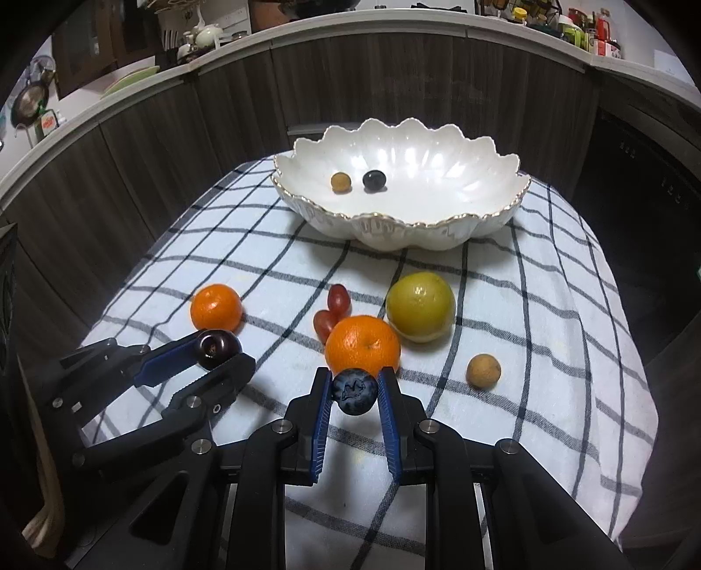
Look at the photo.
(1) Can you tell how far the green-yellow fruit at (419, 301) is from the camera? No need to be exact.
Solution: The green-yellow fruit at (419, 301) sits about 16 centimeters away.
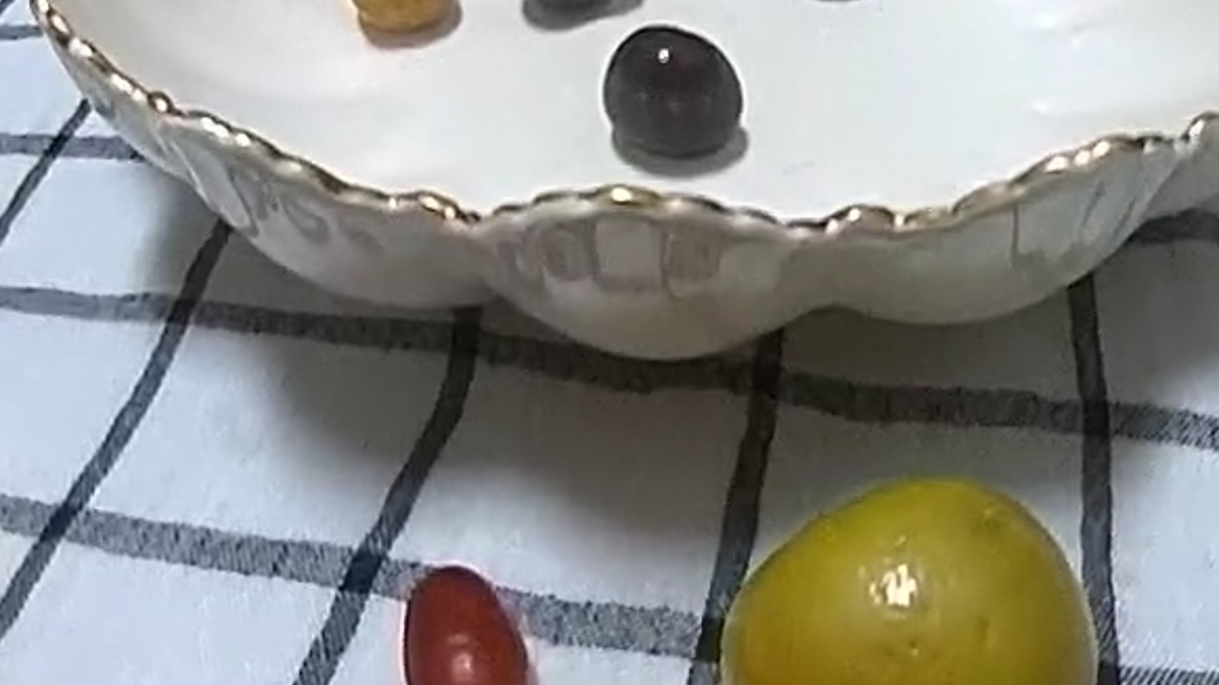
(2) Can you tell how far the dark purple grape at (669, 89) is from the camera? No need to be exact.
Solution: The dark purple grape at (669, 89) sits about 24 centimeters away.
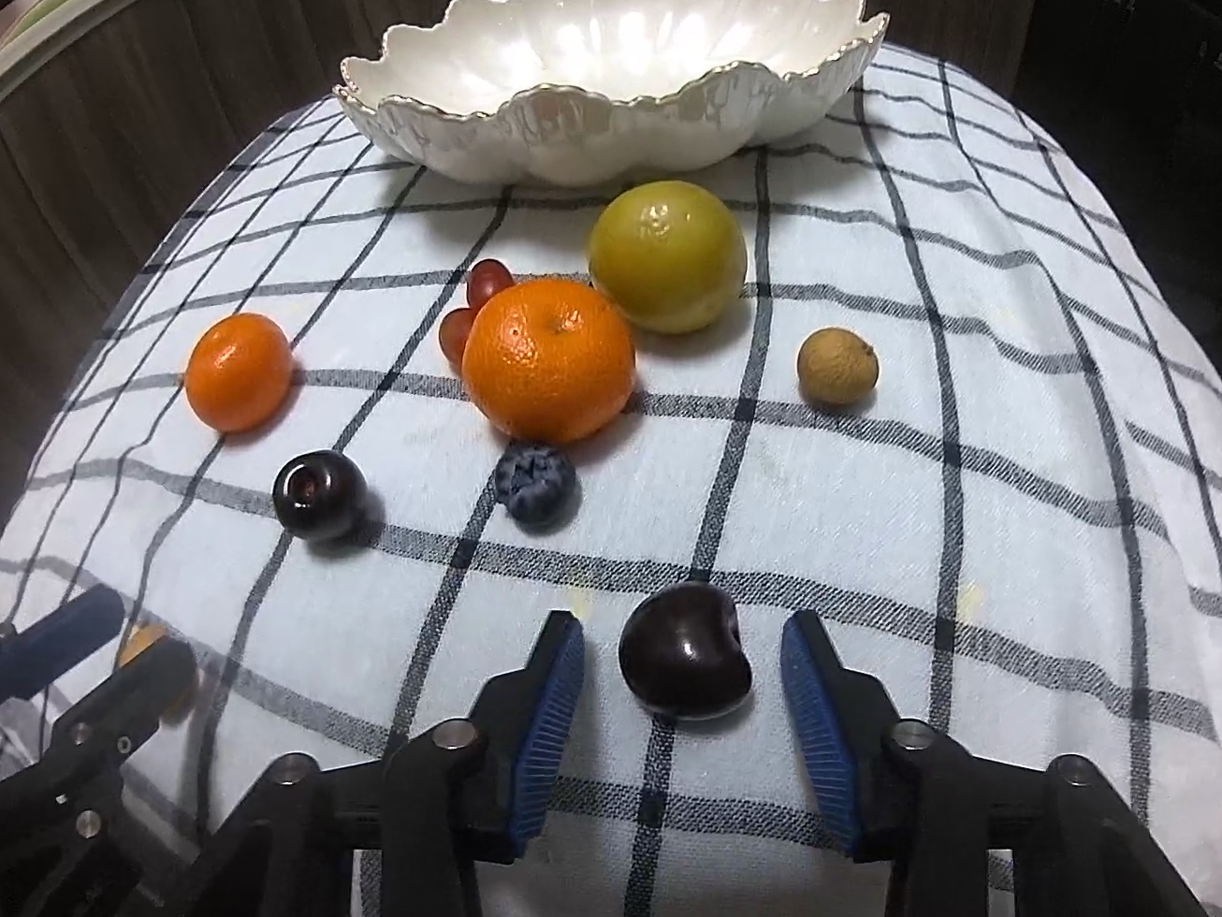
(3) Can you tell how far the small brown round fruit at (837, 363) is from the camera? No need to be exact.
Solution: The small brown round fruit at (837, 363) sits about 15 centimeters away.
